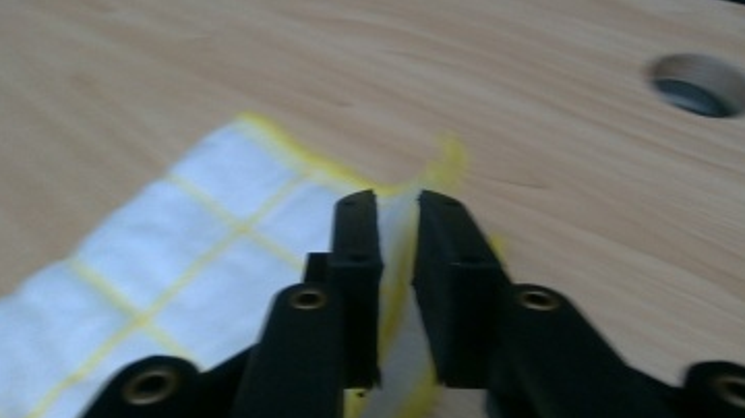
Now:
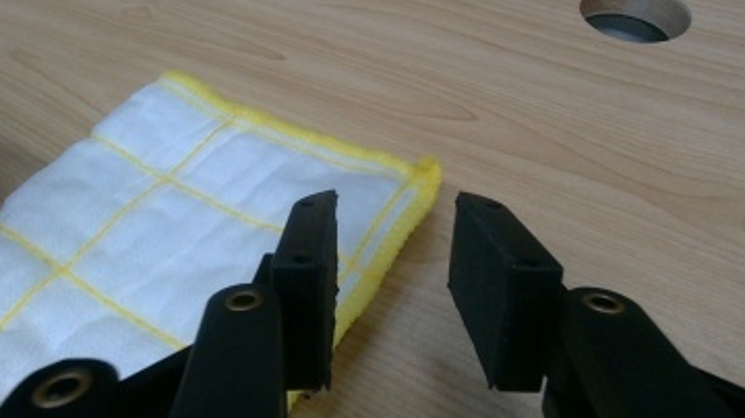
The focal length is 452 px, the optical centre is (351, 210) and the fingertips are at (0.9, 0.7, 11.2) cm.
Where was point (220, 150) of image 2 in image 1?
[297, 202]
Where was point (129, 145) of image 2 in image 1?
[207, 190]
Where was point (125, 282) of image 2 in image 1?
[205, 338]
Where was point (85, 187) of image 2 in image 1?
[164, 231]
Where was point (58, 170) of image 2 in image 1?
[137, 211]
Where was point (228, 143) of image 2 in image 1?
[305, 196]
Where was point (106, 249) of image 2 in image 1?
[185, 301]
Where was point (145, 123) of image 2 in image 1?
[223, 166]
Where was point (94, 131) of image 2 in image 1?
[172, 171]
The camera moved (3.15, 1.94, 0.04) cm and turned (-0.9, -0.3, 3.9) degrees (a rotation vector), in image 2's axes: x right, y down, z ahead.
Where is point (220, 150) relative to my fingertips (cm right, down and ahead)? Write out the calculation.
In image 1: (297, 202)
Lens distortion: small
With the camera's turn undone = (297, 202) rotated by (0.9, 0.3, -3.9) degrees = (299, 199)
Disparity in x = 299 − 220 = 79 px
Pixels from centre = 299 − 351 = -52 px
Depth = (focal length × move right − pixels from centre × move ahead) ÷ disparity = (452 × 3.15 − (-52) × 0.04) ÷ 79 = (1423.8 − (-2.08)) ÷ 79 = 1425.88 ÷ 79 = 18.0 cm
Right of the camera = (x − centre x) × depth ÷ focal length = (220 − 351) × 18.0 ÷ 452 = -5.2 cm
Down from the camera = (y − centre y) × depth ÷ focal length = (150 − 210) × 18.0 ÷ 452 = -2.4 cm
From the fingertips = (right, down, depth) − fingertips = (-5.2, -2.4, 18.0) − (0.9, 0.7, 11.2) = (-6.1, -3.1, 6.8) cm
Between the fingers? no
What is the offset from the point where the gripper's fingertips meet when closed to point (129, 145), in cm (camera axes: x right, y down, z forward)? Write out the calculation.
In image 1: (207, 190)
Lens distortion: small
With the camera's turn undone = (207, 190) rotated by (0.9, 0.3, -3.9) degrees = (208, 193)
Disparity in x = 208 − 129 = 79 px
Pixels from centre = 208 − 351 = -143 px
Depth = (focal length × move right − pixels from centre × move ahead) ÷ disparity = (452 × 3.15 − (-143) × 0.04) ÷ 79 = (1423.8 − (-5.72)) ÷ 79 = 1429.52 ÷ 79 = 18.1 cm
Right of the camera = (x − centre x) × depth ÷ focal length = (129 − 351) × 18.1 ÷ 452 = -8.9 cm
Down from the camera = (y − centre y) × depth ÷ focal length = (145 − 210) × 18.1 ÷ 452 = -2.6 cm
From the fingertips = (right, down, depth) − fingertips = (-8.9, -2.6, 18.1) − (0.9, 0.7, 11.2) = (-9.8, -3.3, 6.9) cm
Between the fingers? no
